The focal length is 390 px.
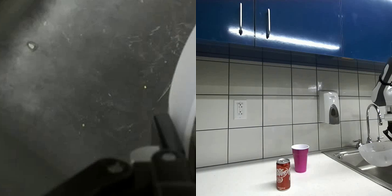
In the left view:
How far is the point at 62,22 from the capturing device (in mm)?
359

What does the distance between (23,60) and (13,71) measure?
0.01 m

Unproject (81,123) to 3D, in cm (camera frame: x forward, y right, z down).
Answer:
(39.0, -1.7, 2.6)

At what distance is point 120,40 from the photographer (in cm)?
36.6

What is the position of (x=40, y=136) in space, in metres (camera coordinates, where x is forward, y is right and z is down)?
(0.392, -0.058, 0.038)

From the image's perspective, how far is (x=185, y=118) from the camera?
148 millimetres

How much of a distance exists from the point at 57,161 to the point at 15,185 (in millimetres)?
74

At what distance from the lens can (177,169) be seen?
121 mm

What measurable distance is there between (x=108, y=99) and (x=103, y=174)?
0.27m

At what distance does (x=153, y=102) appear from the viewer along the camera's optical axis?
38.6cm

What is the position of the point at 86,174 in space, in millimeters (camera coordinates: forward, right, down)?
(119, -4, 24)

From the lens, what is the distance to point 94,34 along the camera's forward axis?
0.36 metres

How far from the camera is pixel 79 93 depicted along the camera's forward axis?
1.253 ft

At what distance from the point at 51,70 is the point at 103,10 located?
0.245ft

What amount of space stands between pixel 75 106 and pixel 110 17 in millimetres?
93

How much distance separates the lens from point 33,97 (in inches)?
15.04

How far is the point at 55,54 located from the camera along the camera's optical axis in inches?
14.51
